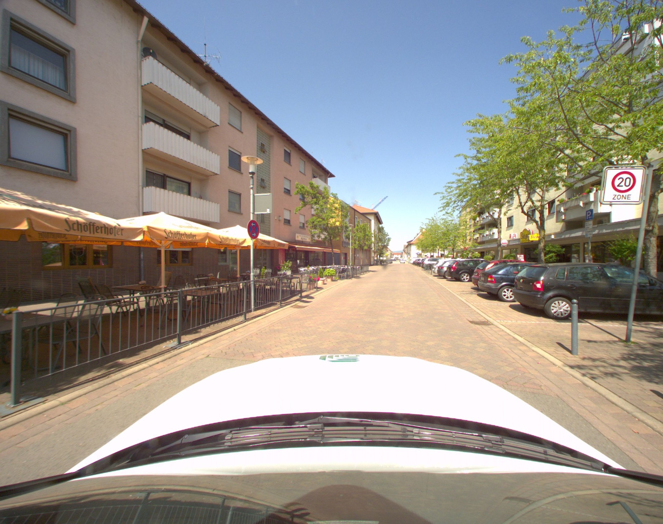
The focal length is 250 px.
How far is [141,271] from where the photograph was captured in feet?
36.7

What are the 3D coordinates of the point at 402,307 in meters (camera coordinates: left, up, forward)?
(-2.15, -1.50, 7.98)

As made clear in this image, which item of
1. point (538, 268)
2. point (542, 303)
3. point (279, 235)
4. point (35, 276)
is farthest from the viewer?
point (279, 235)

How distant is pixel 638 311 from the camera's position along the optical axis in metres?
6.13

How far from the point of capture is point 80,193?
30.5 ft

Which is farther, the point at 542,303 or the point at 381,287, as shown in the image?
the point at 381,287

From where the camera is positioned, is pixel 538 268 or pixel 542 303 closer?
pixel 542 303

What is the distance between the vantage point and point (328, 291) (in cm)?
1248

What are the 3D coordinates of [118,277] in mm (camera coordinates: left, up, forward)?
(9157, -700, 10455)

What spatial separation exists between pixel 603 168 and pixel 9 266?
15.6 m

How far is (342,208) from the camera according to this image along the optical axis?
707 inches

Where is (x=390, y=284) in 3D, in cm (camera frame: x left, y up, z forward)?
(-321, -141, 1452)

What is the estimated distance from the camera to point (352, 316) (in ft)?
22.5

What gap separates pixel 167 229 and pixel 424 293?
9834 mm

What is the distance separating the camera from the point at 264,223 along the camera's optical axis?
20.2 metres

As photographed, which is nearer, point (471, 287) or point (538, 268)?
point (538, 268)

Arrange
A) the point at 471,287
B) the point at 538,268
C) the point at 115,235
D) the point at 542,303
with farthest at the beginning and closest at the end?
the point at 471,287 > the point at 538,268 > the point at 542,303 > the point at 115,235

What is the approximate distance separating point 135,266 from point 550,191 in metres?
21.2

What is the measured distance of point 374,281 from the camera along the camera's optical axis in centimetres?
1643

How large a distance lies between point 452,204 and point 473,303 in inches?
592

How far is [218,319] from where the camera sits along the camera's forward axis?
5.67 m

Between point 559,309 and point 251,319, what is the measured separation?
320 inches

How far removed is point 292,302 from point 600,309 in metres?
8.88
